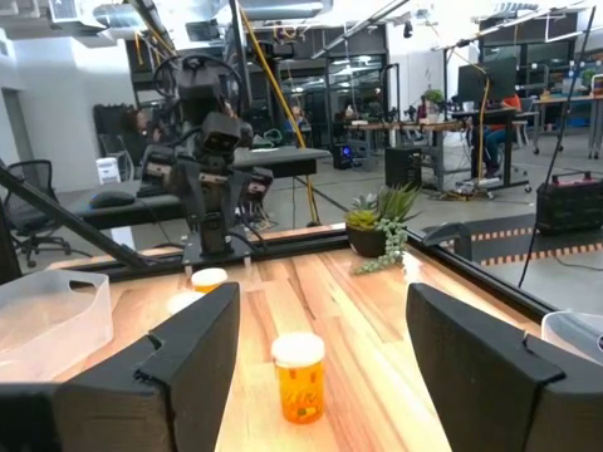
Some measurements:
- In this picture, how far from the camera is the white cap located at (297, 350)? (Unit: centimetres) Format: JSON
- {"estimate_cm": 34.9}
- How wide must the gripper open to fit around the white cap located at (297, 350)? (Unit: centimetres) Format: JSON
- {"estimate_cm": 4.6}
